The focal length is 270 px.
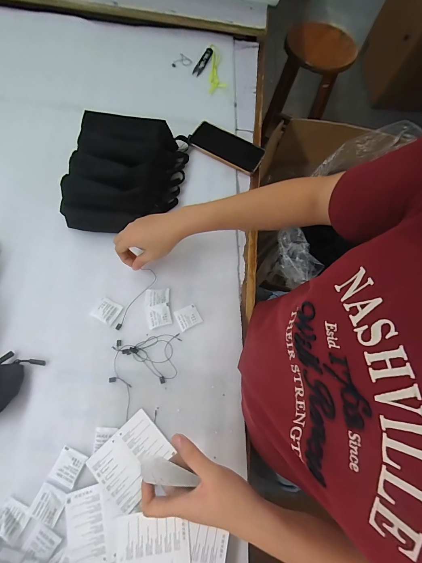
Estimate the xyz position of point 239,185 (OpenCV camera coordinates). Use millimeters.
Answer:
(64, -216, 601)

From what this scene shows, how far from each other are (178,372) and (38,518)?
0.26m

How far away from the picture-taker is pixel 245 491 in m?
0.27

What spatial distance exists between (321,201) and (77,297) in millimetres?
423

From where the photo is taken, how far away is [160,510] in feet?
0.90

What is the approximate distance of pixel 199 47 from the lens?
2.267 feet

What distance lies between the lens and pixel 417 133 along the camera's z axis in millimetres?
885

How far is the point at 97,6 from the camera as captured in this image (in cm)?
68.0

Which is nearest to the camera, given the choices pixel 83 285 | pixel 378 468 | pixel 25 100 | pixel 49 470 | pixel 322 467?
pixel 378 468

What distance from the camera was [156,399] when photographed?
1.382 ft

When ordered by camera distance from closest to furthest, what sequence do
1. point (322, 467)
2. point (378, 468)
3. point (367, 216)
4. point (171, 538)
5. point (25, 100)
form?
point (378, 468) < point (322, 467) < point (367, 216) < point (171, 538) < point (25, 100)

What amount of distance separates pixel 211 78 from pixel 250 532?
0.86 m

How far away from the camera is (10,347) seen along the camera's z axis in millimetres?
431

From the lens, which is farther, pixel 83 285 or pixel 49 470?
pixel 83 285

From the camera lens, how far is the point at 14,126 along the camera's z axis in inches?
24.19

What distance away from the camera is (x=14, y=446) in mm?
385

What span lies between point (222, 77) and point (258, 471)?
0.91 meters

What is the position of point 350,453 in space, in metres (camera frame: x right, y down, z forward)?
(0.104, 0.129, 0.200)

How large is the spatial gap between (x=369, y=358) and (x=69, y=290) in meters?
0.46

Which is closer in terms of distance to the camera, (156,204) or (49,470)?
(49,470)

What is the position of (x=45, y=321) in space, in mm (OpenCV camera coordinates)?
(-281, 68, 451)

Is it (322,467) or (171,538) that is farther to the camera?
(171,538)

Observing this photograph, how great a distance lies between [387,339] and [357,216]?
14.8cm
